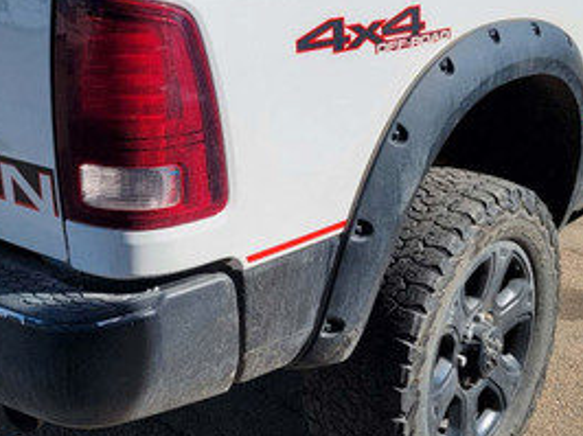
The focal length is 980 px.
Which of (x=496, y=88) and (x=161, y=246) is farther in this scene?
(x=496, y=88)

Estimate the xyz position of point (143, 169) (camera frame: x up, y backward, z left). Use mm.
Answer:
(81, -1628, 248)

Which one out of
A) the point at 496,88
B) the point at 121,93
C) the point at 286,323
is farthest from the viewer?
the point at 496,88

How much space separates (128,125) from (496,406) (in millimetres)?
1496

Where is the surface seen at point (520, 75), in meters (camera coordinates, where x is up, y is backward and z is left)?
(0.35, -2.42, -0.56)

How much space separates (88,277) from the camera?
171 centimetres

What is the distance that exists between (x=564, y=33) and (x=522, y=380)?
933 millimetres

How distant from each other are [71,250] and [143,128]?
269 mm

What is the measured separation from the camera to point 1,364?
1.70 m

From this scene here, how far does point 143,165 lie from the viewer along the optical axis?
5.34 ft

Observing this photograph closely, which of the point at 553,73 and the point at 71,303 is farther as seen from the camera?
the point at 553,73

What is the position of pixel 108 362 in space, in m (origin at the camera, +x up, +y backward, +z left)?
(-0.24, -1.65, 0.31)

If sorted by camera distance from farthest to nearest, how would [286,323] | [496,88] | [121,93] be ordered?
[496,88] > [286,323] > [121,93]

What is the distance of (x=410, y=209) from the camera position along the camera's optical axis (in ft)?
7.58

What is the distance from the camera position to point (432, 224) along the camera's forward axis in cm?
227

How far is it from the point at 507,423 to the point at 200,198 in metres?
1.35

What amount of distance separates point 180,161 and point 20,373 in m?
0.45

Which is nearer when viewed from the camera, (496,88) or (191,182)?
(191,182)

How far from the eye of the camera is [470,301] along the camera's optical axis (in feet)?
8.12

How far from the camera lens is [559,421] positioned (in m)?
3.05

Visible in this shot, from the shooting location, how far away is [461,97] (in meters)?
2.20

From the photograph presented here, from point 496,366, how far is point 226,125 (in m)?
1.23

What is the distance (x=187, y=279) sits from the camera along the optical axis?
5.67ft
